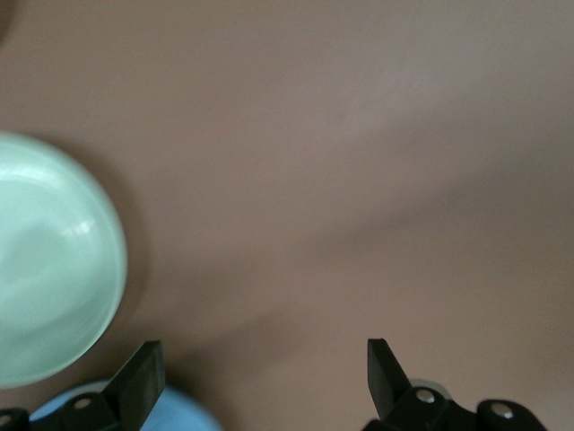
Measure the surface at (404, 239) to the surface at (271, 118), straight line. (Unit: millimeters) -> 161 mm.
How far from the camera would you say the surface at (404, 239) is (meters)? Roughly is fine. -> 0.32 m.
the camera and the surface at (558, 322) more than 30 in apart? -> No.
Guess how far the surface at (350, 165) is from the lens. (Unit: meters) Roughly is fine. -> 0.31 m.
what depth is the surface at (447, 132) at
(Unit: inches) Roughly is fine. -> 12 in.
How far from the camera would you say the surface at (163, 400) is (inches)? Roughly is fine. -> 12 in.
